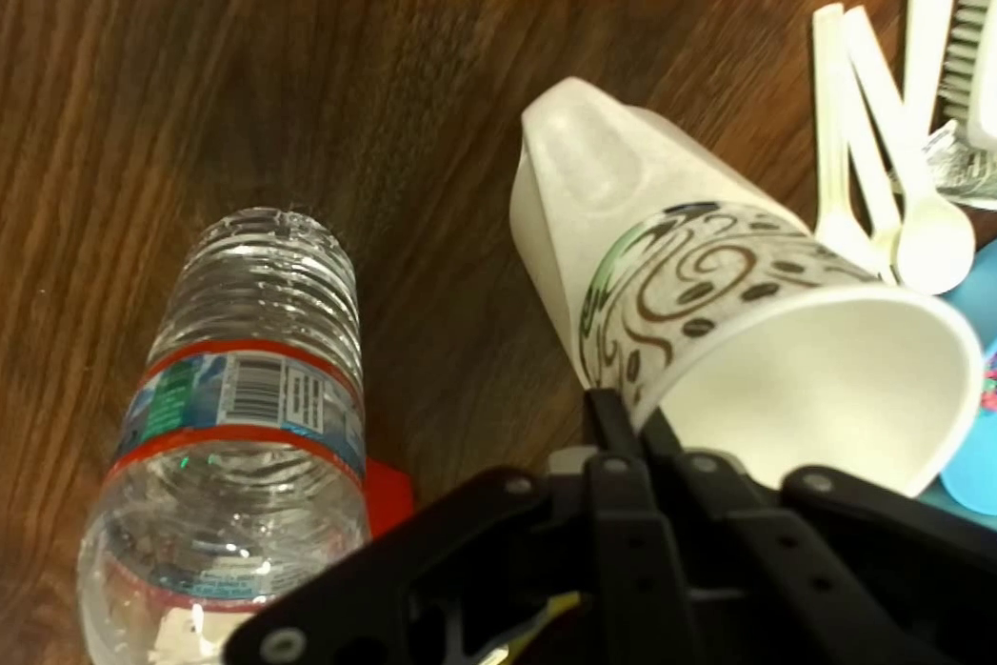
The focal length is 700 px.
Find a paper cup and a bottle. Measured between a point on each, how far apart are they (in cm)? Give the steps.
Paper cup: pixel (804, 365), depth ≈ 19.1 cm
Bottle: pixel (229, 515), depth ≈ 14.7 cm
Gap in the image plane ≈ 14.4 cm
Depth gap = 19.1 − 14.7 = 4.4 cm
Distance = √(gap in the image plane² + depth gap²) = √(14.4² + 4.4²) = 15.1 cm
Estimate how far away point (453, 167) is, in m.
0.274
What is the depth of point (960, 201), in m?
0.333
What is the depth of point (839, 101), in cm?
28.5
